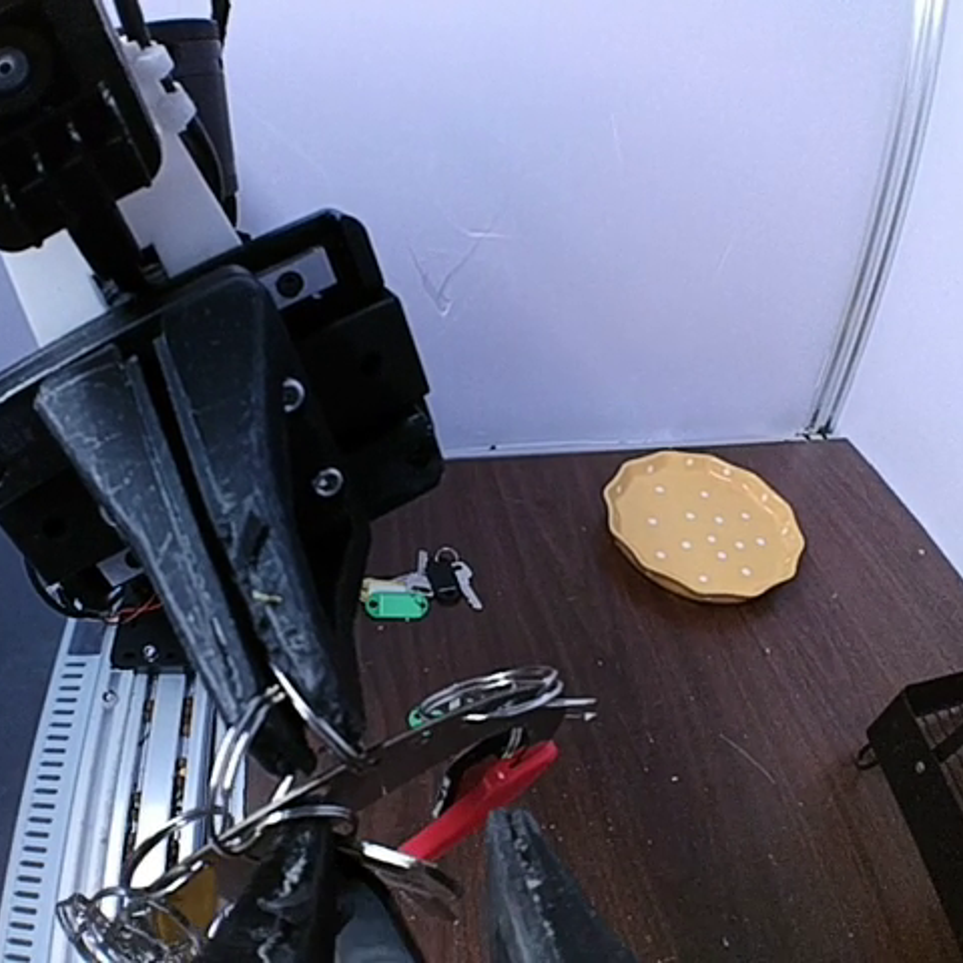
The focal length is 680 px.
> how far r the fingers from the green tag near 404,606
17.3 inches.
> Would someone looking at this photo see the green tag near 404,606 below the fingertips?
No.
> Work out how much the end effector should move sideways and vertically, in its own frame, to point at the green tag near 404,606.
0.1 inches right; 8.5 inches down.
